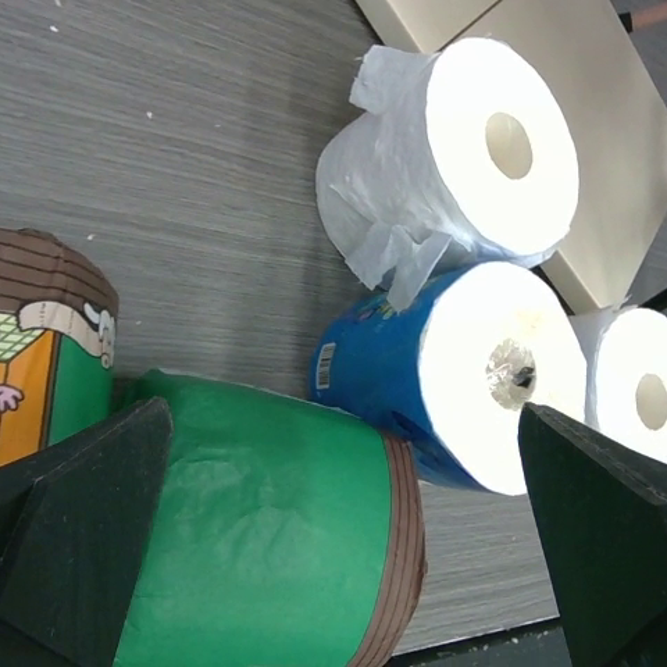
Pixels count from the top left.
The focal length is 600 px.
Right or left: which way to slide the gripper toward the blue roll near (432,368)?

right

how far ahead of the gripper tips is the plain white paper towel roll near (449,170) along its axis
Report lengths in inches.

6.1 inches

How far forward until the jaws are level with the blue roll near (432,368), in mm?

73 millimetres

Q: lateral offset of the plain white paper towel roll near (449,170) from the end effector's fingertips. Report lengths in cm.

4.8 centimetres to the right

